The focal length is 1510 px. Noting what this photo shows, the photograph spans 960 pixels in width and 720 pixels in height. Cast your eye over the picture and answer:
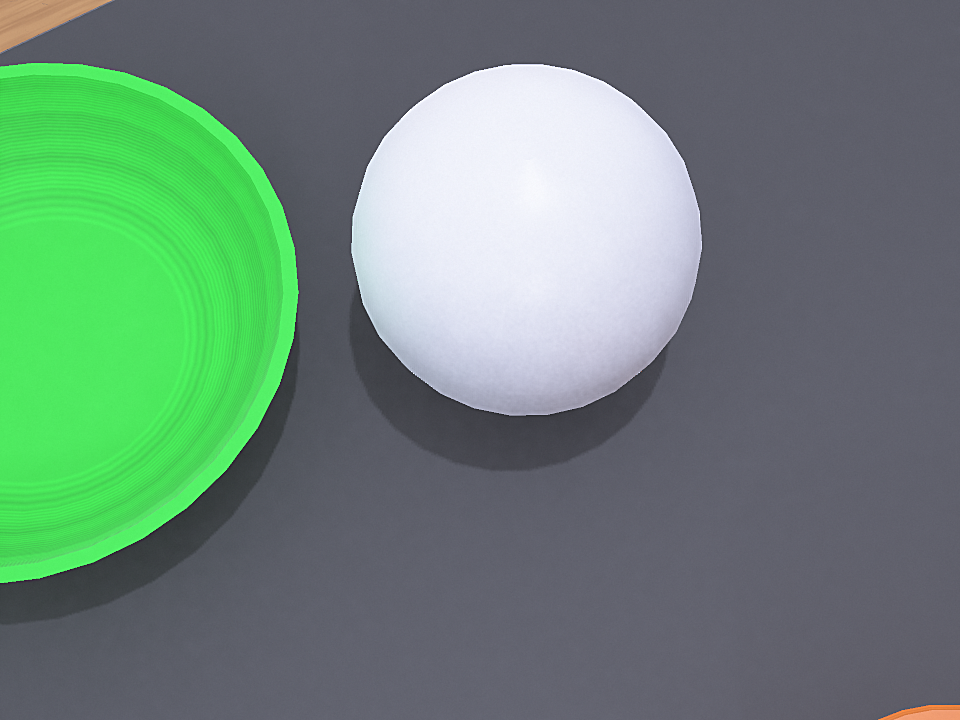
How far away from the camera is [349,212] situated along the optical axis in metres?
0.336

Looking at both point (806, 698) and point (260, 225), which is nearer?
point (806, 698)

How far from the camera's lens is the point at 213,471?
0.941 feet

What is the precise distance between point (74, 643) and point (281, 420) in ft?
0.200

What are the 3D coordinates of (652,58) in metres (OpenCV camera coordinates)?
(0.040, -0.070, 0.351)

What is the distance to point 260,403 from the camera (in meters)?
0.292

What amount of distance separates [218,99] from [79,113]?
0.034m

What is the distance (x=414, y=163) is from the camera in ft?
0.888

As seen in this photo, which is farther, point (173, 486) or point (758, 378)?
point (758, 378)

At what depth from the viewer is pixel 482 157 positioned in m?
0.264

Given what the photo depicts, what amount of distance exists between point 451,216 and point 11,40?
50.11 inches

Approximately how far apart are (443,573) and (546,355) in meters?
0.059

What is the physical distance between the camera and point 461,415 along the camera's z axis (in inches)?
12.48

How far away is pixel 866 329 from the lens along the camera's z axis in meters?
0.323

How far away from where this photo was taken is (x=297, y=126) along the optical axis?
0.345 meters

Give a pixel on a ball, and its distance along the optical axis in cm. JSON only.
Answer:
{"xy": [526, 239], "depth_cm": 26.1}

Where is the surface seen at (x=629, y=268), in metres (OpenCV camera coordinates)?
(0.026, -0.016, 0.266)

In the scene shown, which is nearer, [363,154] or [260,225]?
[260,225]
